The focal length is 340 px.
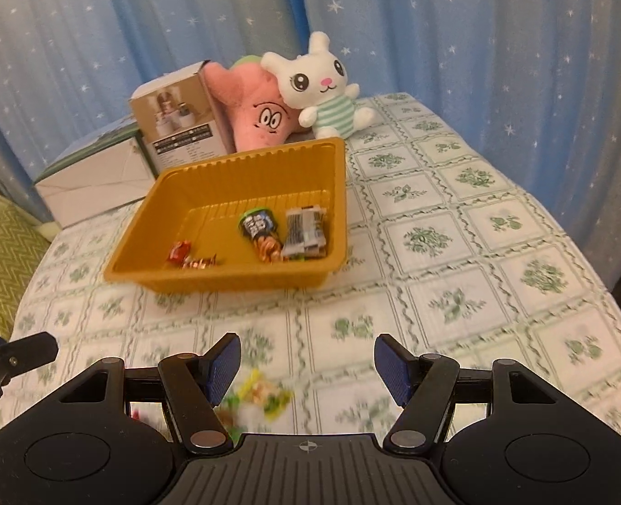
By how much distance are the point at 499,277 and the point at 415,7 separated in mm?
612

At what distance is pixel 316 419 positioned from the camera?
246mm

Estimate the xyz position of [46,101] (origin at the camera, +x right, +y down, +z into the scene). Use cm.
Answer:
(-85.0, -49.4, 77.3)

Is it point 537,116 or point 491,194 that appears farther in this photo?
point 537,116

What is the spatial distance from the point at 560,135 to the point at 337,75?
66.2cm

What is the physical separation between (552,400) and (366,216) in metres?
0.346

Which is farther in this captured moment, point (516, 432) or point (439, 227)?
point (439, 227)

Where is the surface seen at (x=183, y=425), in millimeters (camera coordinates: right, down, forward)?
(-26, 35, 59)

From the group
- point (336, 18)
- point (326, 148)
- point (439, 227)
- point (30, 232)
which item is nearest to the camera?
point (439, 227)

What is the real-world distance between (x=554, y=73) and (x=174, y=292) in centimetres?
88.7

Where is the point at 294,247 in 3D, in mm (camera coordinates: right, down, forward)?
(-15, -5, 342)

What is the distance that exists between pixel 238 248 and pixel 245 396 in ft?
0.622

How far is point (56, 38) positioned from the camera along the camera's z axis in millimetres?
609

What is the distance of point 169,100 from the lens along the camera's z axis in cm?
47.7

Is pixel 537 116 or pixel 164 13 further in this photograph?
pixel 537 116

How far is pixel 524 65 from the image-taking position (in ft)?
1.867

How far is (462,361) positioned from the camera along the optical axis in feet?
0.820

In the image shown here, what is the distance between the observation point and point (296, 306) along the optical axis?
0.331 m

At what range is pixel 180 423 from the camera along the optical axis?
60 millimetres

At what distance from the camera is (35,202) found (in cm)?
108.4

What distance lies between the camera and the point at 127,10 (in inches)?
24.27

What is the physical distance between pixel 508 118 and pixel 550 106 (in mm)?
127

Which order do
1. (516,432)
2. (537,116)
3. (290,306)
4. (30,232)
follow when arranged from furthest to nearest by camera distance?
(30,232)
(537,116)
(290,306)
(516,432)
